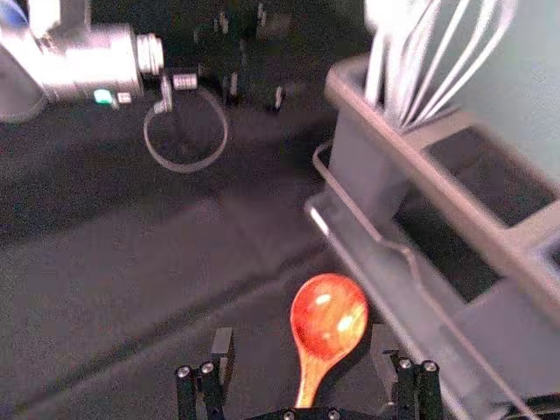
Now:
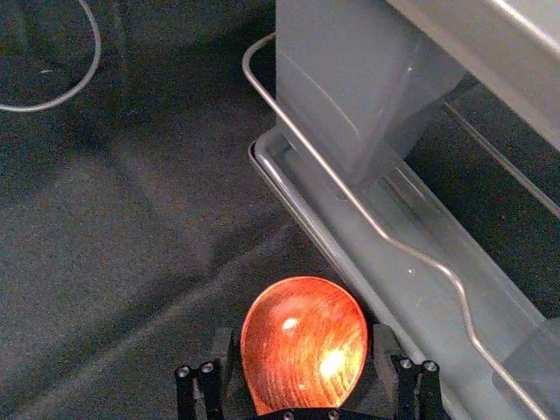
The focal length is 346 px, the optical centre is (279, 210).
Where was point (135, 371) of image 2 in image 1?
[228, 324]
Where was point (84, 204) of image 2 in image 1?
[203, 227]
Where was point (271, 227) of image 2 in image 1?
[315, 252]
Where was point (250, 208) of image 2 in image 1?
[303, 239]
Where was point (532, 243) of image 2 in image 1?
[482, 278]
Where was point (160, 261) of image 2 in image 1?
[247, 263]
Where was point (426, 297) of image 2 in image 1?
[409, 299]
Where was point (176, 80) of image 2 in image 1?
[261, 160]
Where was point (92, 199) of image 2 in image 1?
[208, 224]
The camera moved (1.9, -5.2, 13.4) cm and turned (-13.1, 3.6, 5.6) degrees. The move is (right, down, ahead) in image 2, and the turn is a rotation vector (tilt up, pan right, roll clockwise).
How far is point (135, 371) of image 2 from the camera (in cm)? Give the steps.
Same point in image 1: (228, 324)
Lens distortion: small
With the camera's turn undone = (228, 324) rotated by (13.1, -3.6, -5.6) degrees = (216, 247)
Parallax in y = 247 − 371 = -124 px
Pixels from centre = 247 − 210 = 37 px
Depth = (focal length × move down − pixels from centre × move ahead) ÷ parallax = (346 × (-5.2) − 37 × 13.4) ÷ (-124) = (-1799.2 − 495.8) ÷ (-124) = -2295 ÷ (-124) = 18.5 cm
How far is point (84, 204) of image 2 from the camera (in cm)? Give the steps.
Same point in image 1: (203, 227)
Lens distortion: small
With the camera's turn undone = (203, 227) rotated by (13.1, -3.6, -5.6) degrees = (177, 156)
Parallax in x = 177 − 84 = 93 px
Pixels from centre = 177 − 279 = -102 px
Depth = (focal length × move right − pixels from centre × move ahead) ÷ parallax = (346 × 1.9 − (-102) × 13.4) ÷ 93 = (657.4 − (-1366.8)) ÷ 93 = 2024.2 ÷ 93 = 21.8 cm
